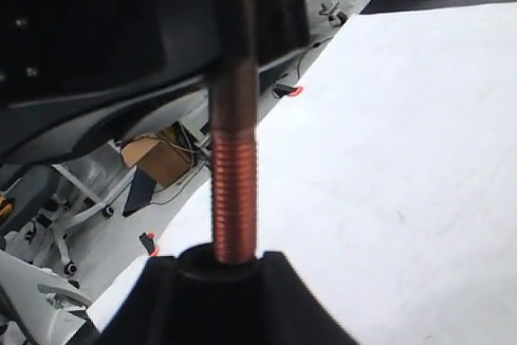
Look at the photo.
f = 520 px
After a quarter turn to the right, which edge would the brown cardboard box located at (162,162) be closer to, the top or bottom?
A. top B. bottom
A.
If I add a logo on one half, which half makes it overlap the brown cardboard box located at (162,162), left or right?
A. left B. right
A.
